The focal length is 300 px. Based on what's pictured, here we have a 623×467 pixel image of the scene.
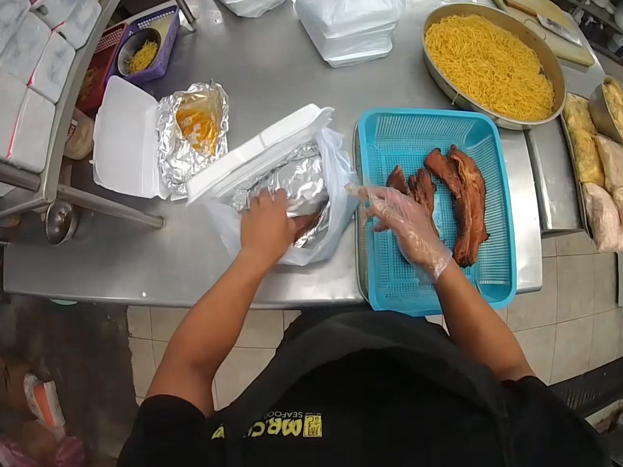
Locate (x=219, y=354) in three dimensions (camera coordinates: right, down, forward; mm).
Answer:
(-127, 166, 372)

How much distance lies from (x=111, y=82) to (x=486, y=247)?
36.40 inches

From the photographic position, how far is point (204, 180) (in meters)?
0.443

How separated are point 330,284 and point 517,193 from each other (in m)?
0.533

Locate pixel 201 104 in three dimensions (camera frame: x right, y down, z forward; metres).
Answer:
(-0.283, -0.340, 0.684)

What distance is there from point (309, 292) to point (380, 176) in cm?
29.5

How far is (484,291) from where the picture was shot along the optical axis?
0.542 m

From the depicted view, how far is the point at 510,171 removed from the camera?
627 mm

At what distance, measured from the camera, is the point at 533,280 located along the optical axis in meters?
0.565

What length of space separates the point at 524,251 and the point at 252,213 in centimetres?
63.3

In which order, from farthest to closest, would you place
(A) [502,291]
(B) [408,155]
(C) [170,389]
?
(B) [408,155]
(A) [502,291]
(C) [170,389]

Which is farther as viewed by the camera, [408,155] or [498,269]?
[408,155]

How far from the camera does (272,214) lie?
525mm

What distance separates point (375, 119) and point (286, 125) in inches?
8.33

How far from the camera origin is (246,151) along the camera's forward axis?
44.5 centimetres

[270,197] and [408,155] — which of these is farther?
[408,155]

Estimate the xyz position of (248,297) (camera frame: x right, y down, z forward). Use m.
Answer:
(-0.096, 0.097, 0.440)

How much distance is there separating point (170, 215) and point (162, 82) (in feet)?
1.489

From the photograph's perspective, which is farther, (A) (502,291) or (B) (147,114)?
(B) (147,114)

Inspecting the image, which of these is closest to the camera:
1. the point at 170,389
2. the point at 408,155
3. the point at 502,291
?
the point at 170,389

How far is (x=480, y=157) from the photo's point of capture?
0.571m

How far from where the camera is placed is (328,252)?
0.562 metres

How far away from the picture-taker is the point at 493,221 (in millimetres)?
551
